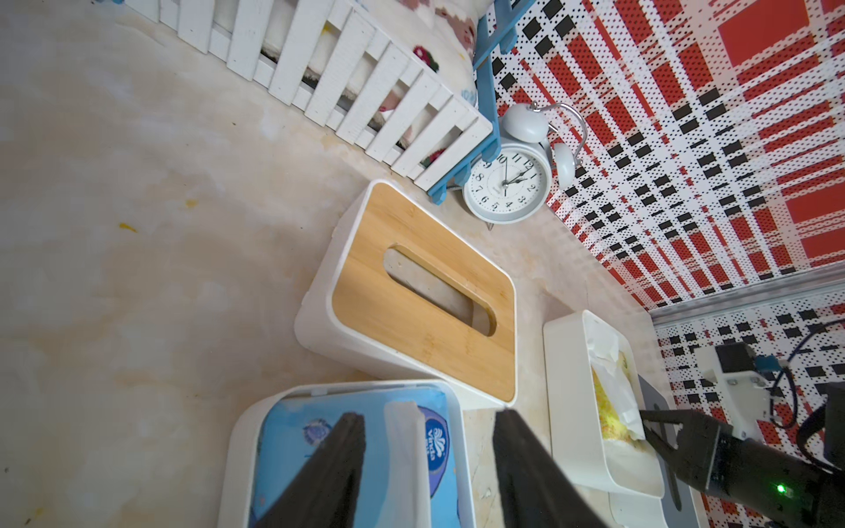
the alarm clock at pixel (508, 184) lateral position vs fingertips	right: 9.8 centimetres
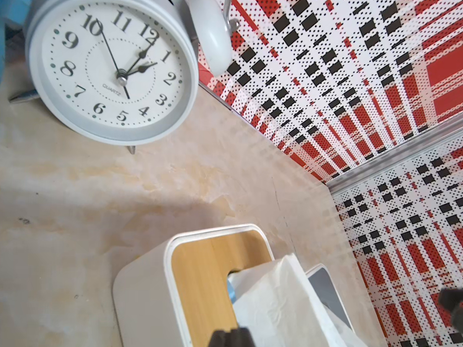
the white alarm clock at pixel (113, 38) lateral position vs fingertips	left: 7.0 centimetres
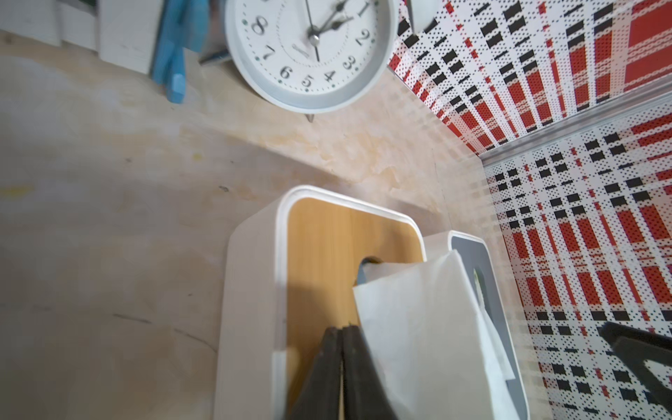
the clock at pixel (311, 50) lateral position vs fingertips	left: 1.8 centimetres
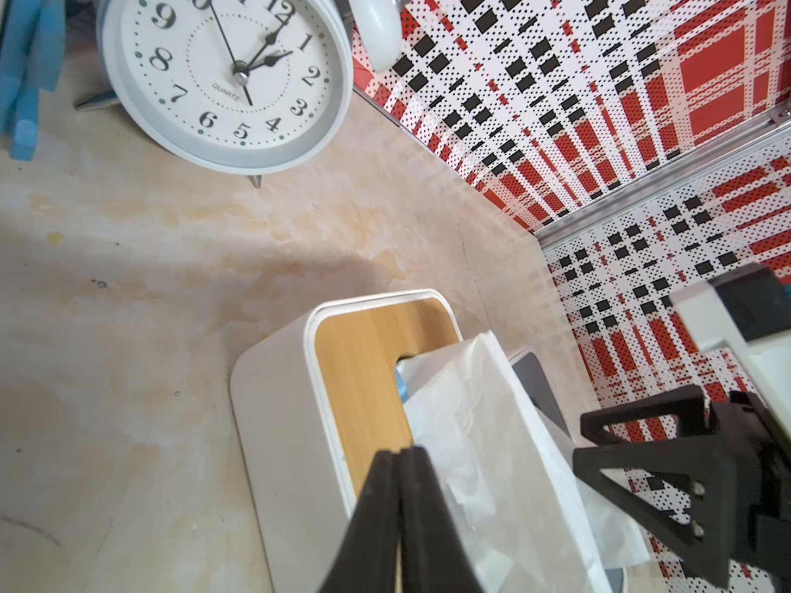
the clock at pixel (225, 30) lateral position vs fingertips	left: 7.3 centimetres
